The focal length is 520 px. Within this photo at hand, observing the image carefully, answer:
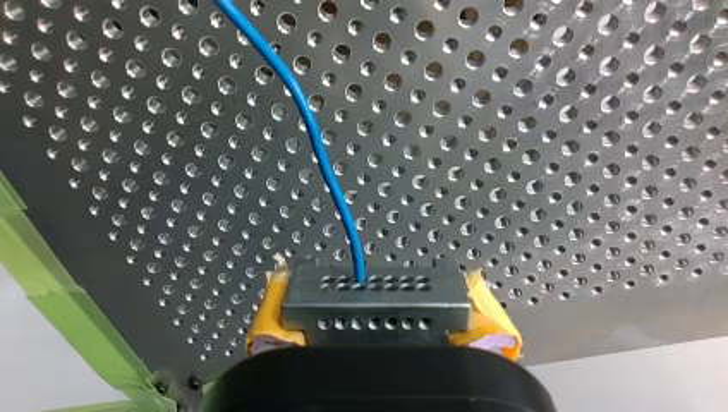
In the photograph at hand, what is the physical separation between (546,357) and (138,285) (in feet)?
0.954

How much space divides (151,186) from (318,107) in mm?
110

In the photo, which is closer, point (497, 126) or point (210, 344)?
point (497, 126)

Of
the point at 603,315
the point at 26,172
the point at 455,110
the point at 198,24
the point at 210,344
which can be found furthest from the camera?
the point at 210,344

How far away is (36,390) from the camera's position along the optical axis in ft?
1.418

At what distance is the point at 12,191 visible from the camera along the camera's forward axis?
302 millimetres

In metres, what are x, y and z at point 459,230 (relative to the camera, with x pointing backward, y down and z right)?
(-0.309, 0.006, 0.056)

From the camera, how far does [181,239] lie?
320mm

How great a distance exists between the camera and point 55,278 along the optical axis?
34.5 centimetres

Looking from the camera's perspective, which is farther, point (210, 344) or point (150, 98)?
point (210, 344)

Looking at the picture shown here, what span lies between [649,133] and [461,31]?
11.5cm

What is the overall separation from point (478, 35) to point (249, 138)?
12.7 centimetres

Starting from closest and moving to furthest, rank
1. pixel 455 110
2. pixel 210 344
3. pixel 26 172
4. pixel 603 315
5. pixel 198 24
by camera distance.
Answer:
pixel 198 24 < pixel 455 110 < pixel 26 172 < pixel 603 315 < pixel 210 344

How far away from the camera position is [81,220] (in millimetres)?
314

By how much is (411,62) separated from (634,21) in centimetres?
10.1

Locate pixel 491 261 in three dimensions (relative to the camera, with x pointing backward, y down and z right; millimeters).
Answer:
(-326, 26, 79)

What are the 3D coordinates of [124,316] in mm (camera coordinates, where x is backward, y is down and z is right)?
(-365, 68, -170)

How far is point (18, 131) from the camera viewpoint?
0.912ft

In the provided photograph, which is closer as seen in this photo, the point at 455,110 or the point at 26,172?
the point at 455,110

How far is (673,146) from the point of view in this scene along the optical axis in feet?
0.889

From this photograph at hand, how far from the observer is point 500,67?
0.822ft

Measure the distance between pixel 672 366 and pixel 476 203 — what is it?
0.217m

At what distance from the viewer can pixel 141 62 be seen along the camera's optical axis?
0.253 meters
